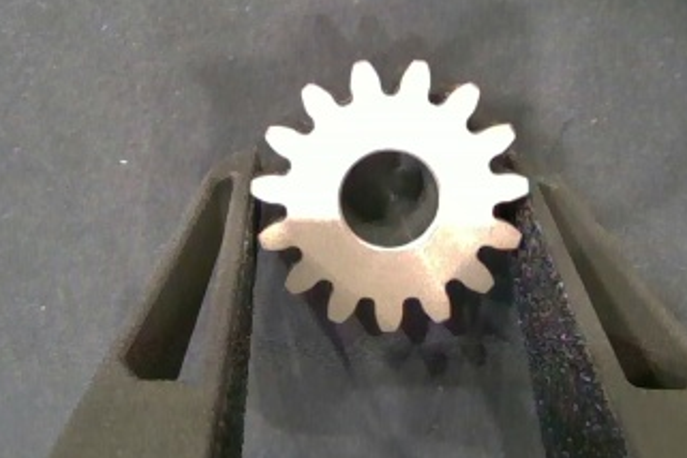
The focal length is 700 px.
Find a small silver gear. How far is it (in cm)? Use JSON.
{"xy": [379, 123], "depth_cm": 11.0}
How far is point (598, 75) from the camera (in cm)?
12.7
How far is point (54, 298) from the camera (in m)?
0.14
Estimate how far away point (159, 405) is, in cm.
7.3
